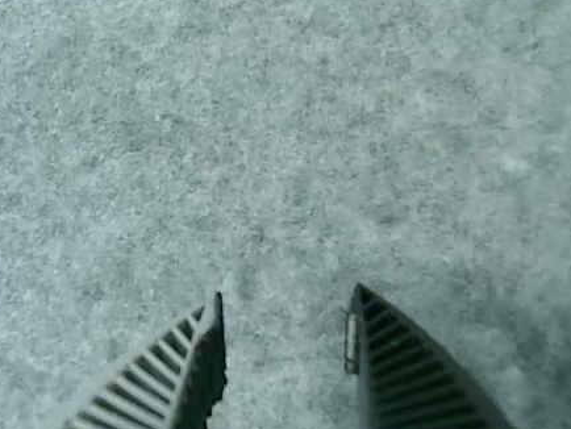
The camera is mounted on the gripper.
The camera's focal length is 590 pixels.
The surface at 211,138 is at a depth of 19.9 cm.
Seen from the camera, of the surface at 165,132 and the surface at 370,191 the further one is the surface at 165,132.
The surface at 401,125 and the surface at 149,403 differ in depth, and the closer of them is the surface at 149,403.
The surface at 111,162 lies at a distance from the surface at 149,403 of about 13.0 cm.
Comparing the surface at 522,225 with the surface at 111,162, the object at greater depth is the surface at 111,162.
